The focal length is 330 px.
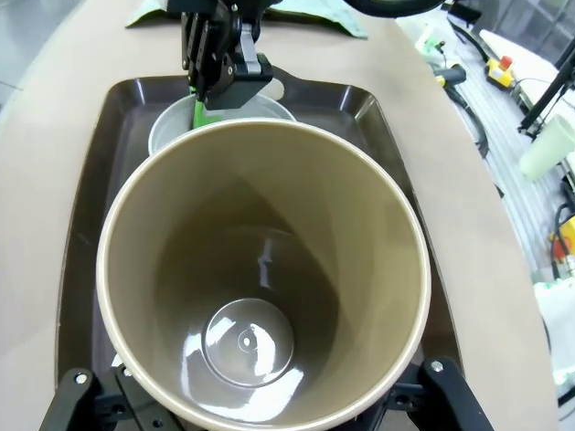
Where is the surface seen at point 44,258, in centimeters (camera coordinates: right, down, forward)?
(-20.0, 3.5, 22.1)

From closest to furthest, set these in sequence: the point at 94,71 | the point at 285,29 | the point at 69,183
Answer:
1. the point at 69,183
2. the point at 94,71
3. the point at 285,29

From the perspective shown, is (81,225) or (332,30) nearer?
(81,225)

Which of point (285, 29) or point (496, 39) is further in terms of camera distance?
point (496, 39)

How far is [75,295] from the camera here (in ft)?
0.657

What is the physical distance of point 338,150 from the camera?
0.321 ft

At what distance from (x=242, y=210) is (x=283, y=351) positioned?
0.248ft

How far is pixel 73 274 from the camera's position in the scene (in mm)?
204

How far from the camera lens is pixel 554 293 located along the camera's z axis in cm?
39.0

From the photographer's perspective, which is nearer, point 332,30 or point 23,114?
point 23,114

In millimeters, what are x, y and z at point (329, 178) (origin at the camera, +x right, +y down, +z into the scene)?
(14, -12, 107)

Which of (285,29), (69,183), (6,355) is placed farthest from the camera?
(285,29)

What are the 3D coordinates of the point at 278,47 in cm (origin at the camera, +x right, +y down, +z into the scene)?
(-1.2, -23.1, 41.8)

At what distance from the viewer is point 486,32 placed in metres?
0.940

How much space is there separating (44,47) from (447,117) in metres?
0.603

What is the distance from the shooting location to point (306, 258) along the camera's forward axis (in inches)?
5.49

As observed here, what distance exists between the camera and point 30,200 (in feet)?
0.796

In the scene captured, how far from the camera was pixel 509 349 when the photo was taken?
0.839ft

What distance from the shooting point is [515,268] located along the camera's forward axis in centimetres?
30.5

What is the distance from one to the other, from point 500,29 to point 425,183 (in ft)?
13.011

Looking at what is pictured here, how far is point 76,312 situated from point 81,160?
0.153 meters

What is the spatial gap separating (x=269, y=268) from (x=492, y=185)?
344 millimetres

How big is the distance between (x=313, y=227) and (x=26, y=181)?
294 mm
